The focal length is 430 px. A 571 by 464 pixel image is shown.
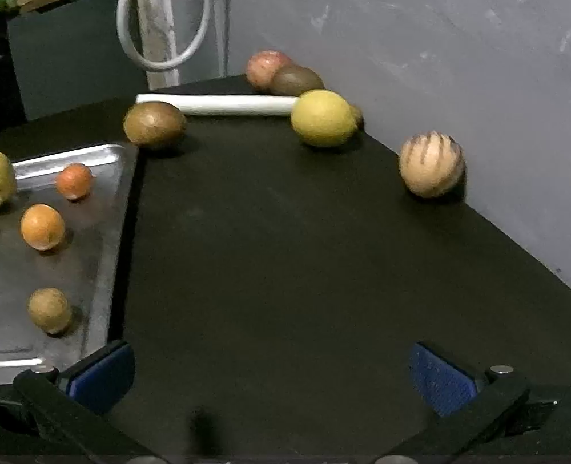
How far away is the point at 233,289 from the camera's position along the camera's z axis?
0.852ft

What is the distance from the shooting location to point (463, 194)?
1.118ft

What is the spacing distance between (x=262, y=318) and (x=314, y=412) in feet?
0.220

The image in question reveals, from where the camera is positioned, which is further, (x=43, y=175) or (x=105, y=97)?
(x=105, y=97)

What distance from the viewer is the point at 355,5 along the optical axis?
0.395m

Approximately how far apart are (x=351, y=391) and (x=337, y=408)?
1.2cm

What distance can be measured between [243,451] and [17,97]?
1.728 m

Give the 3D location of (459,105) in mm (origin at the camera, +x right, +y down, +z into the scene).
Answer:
(142, -103, 317)

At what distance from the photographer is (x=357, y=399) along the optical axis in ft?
0.642

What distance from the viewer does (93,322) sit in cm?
21.7

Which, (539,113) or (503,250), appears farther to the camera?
(503,250)

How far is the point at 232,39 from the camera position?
75.1 cm

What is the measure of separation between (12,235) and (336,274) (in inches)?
10.40

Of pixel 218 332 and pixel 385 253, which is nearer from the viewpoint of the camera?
pixel 218 332

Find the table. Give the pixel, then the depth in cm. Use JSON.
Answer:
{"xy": [325, 277], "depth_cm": 26.7}

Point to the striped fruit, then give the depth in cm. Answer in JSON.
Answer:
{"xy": [431, 165], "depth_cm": 31.0}

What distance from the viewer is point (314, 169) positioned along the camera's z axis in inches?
14.96

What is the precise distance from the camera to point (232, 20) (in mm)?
721

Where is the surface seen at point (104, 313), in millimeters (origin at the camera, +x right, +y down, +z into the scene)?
(-102, 45, 223)
